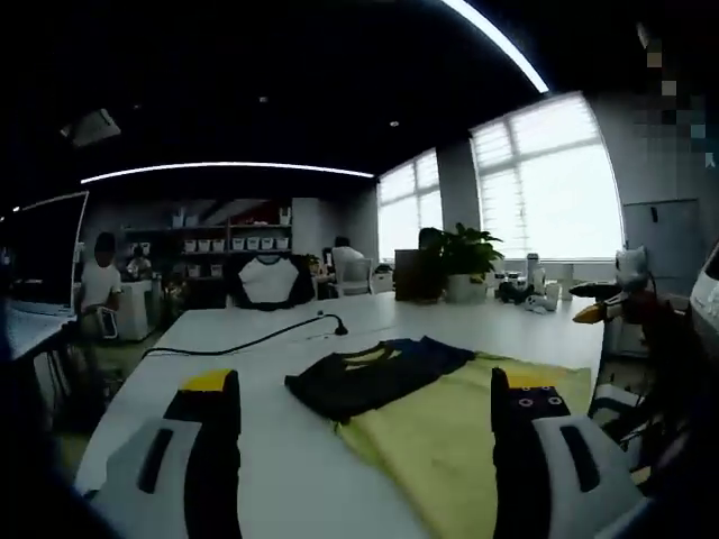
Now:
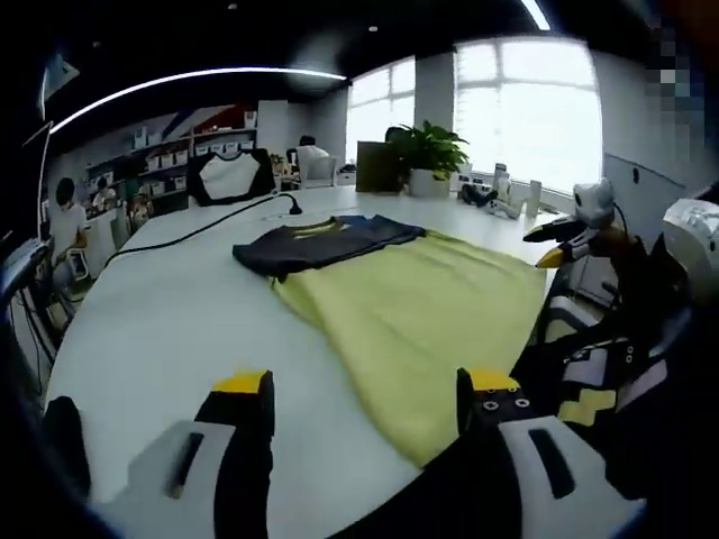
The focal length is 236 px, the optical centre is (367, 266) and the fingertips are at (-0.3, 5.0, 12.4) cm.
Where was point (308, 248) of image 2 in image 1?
[364, 385]
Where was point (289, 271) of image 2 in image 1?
[351, 414]
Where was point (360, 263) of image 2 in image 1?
[416, 398]
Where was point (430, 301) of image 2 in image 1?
[486, 436]
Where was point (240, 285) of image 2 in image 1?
[299, 426]
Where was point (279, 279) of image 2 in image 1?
[341, 423]
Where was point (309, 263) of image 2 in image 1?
[369, 404]
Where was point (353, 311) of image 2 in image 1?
[418, 457]
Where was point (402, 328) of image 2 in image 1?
[464, 468]
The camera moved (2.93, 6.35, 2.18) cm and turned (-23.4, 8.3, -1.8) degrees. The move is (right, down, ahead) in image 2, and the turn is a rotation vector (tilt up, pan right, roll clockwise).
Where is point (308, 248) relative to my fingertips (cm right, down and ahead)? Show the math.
Match in image 1: (364, 385)
Lens distortion: too large to triangulate
Depth: about 35.2 cm
Right of the camera: about -9.0 cm
Down from the camera: about -2.8 cm
Offset = (right, down, depth) - fingertips = (-9.0, -2.8, 35.2) - (-0.3, 5.0, 12.4) = (-8.7, -7.8, 22.8) cm
If I closed now, would that point be between the fingertips? no
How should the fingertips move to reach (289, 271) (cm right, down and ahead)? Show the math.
Match in image 1: (351, 414)
Lens distortion: too large to triangulate
Depth: about 28.0 cm
Right of the camera: about -9.6 cm
Down from the camera: about 0.5 cm
Offset = (right, down, depth) - fingertips = (-9.6, 0.5, 28.0) - (-0.3, 5.0, 12.4) = (-9.3, -4.5, 15.6) cm
If I closed now, would that point be between the fingertips? no
